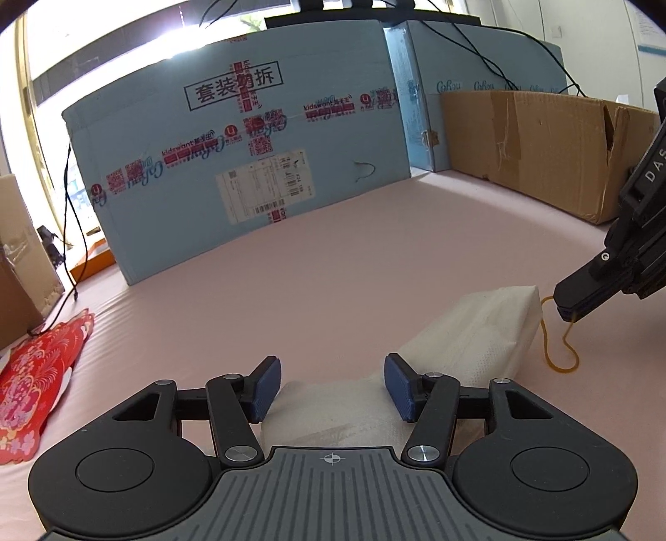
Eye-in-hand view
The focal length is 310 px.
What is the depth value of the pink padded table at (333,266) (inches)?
11.4 in.
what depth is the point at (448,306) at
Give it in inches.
8.3 in.
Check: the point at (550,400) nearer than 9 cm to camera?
No.
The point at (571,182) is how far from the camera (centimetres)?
25.7 cm.
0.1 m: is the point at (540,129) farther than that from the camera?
Yes.
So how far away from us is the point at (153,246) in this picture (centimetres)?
36.8 cm.
